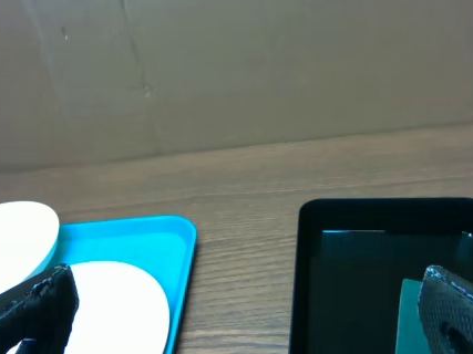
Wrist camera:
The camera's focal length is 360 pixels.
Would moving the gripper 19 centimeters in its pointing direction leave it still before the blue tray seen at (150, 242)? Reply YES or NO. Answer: YES.
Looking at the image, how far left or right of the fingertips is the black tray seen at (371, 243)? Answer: Just about 12.8 centimeters right.
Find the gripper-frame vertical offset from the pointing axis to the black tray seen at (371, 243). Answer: Move the gripper 16.8 centimeters down.
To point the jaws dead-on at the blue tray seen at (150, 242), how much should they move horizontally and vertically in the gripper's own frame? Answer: The gripper should go 11.3 centimeters left and 19.6 centimeters down.
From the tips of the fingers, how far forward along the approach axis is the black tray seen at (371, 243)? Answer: 22.8 centimeters from the fingertips.
